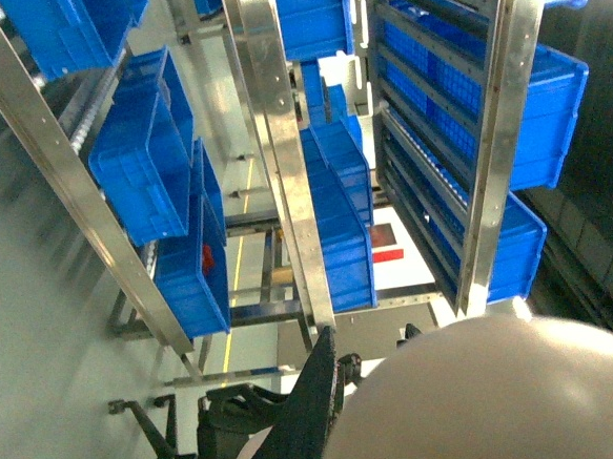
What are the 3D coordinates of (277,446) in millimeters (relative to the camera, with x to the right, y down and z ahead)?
(-5, 38, 72)

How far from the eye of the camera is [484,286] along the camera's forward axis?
1475 mm

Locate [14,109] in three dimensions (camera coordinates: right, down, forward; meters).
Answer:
(-0.642, -0.264, 0.939)

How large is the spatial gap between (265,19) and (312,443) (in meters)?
0.95

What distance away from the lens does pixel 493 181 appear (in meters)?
1.18

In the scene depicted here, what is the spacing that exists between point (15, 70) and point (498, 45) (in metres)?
1.05

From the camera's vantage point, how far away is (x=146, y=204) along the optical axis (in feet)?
4.11

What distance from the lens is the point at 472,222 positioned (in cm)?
128.1

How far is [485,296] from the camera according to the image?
1.51 metres

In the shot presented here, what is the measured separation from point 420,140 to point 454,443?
6.028ft

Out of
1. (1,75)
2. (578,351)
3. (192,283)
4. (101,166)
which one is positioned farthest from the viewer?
(192,283)

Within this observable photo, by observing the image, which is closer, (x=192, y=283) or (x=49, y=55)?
(x=49, y=55)

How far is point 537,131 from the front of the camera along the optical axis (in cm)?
112.3

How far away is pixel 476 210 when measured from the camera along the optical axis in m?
1.25

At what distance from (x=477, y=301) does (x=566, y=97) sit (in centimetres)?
77.4

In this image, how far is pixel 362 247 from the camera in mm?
1410

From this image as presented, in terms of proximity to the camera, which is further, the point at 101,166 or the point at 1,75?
the point at 101,166

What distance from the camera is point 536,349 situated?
0.212 ft

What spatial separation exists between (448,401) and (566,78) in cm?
120.2

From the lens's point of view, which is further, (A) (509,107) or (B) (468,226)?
(B) (468,226)

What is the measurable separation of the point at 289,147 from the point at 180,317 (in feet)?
2.82

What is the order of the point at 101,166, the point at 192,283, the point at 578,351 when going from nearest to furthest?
the point at 578,351, the point at 101,166, the point at 192,283

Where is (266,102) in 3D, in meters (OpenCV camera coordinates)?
(-0.094, -0.300, 1.002)
